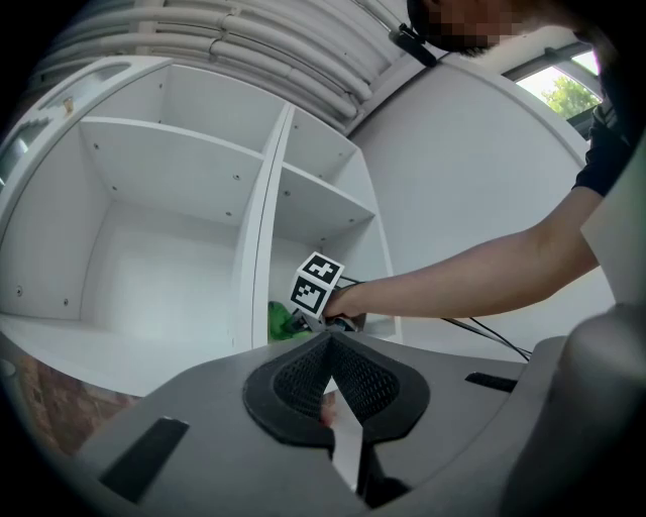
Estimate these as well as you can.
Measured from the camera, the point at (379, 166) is 85.3 cm away.
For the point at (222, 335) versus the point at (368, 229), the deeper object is the point at (368, 229).
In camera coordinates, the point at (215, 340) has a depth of 27.7 cm.
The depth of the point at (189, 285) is 27.9 cm.
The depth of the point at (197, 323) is 26.6 cm.
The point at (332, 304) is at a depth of 25.9 cm.
